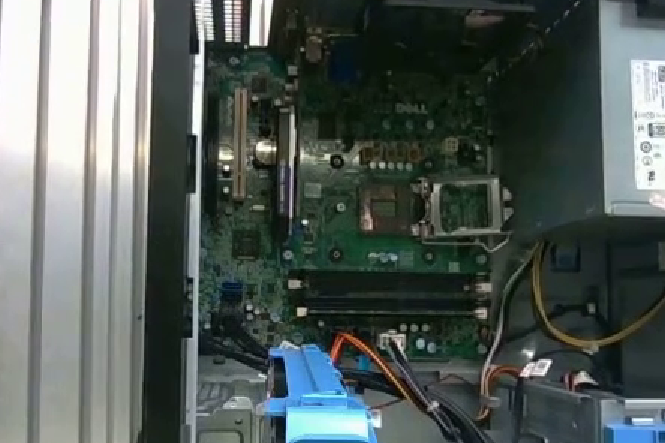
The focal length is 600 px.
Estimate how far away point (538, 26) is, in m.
0.401
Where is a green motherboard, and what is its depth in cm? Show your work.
Position in the image: (373, 135)
Edge pixels: (336, 329), (354, 80)
Size in pixels = √((354 − 336)² + (329 − 80)²) = 250 px
Real size ≈ 20.1 cm
Depth = focal length × real size ÷ size in pixels = 600 × 20.1 ÷ 250 = 48.2 cm
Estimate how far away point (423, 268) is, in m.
0.472
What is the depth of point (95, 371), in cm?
46.8
